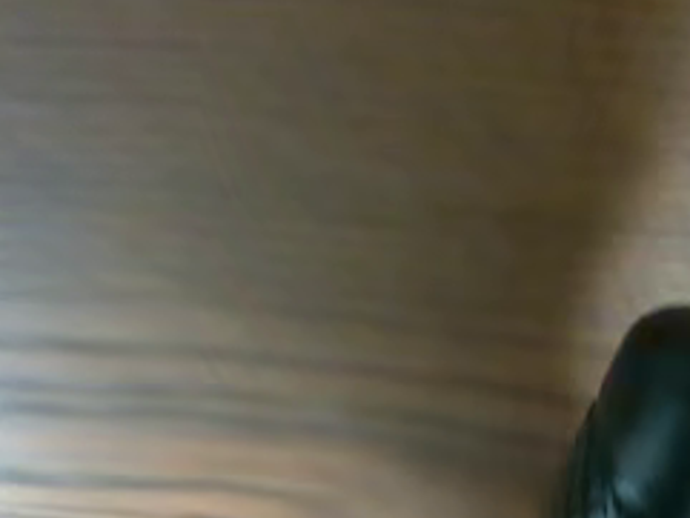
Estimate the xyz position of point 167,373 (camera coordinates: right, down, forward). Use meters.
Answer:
(-0.020, 0.014, 0.116)

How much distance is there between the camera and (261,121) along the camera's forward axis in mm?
103

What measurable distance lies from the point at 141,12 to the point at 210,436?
4.8 centimetres

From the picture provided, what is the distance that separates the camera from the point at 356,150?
101 millimetres

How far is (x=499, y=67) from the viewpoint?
94 mm

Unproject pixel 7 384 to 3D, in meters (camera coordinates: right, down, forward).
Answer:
(-0.039, 0.016, 0.122)

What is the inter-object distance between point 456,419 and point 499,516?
1.4cm

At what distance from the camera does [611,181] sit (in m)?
0.094

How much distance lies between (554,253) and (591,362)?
1.3cm

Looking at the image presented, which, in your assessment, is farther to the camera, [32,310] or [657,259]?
[32,310]

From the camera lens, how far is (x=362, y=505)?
0.375 ft

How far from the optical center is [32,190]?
0.113 meters

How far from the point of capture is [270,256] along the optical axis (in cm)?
10.7

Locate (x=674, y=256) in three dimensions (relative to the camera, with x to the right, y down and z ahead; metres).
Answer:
(0.035, -0.001, 0.094)

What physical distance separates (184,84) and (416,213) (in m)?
0.027

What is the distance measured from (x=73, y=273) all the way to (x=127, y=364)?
0.012 meters

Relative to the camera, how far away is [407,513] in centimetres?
11.3

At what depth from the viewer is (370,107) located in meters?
0.099
